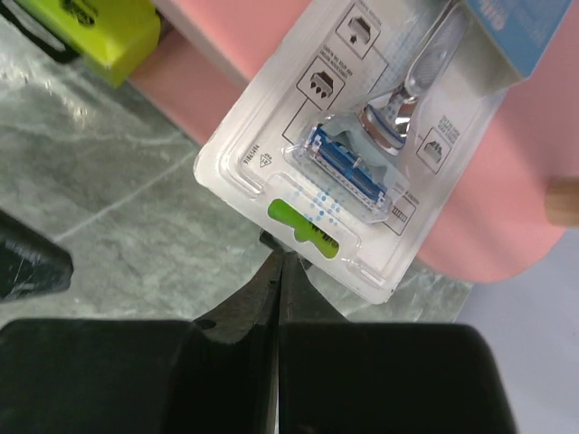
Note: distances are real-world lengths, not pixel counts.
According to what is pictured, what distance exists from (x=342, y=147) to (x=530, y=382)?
1.367ft

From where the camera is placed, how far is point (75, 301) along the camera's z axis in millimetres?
282

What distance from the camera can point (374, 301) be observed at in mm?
159

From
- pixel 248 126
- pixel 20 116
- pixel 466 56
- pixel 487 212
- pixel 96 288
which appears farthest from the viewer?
pixel 96 288

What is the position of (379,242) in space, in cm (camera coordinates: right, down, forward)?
(3.6, 1.2, 15.6)

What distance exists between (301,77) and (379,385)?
12.4cm

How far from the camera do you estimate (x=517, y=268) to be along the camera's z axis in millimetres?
203

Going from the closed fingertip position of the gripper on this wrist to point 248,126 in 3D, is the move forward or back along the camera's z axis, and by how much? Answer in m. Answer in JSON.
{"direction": "back", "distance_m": 0.021}

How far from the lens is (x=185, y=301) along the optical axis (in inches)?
12.50

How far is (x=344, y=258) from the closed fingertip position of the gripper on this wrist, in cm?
2.5

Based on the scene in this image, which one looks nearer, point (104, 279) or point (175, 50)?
point (175, 50)

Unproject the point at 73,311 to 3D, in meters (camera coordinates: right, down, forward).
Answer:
(-0.178, 0.077, 0.282)

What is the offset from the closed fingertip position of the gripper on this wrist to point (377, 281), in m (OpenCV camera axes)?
(0.041, 0.011, 0.009)

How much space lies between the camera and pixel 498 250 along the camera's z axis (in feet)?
0.633

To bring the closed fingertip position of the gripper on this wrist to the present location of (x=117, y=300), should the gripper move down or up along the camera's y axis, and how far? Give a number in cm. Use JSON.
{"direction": "down", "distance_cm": 5.3}

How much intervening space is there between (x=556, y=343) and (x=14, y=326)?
505 millimetres

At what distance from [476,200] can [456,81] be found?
60 mm

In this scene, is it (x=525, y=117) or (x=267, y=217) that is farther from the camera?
(x=525, y=117)

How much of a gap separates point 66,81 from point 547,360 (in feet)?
1.783

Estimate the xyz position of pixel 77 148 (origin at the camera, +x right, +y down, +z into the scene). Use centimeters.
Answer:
(-17.0, -5.2, 27.3)

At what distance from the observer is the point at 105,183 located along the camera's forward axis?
0.929 feet

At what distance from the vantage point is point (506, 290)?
1.556 feet

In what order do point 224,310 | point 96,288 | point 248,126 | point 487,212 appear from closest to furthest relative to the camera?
1. point 224,310
2. point 248,126
3. point 487,212
4. point 96,288

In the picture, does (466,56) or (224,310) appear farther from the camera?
(466,56)

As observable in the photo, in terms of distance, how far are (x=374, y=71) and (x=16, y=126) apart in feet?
0.860

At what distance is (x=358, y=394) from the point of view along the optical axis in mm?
29

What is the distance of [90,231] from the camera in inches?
11.10
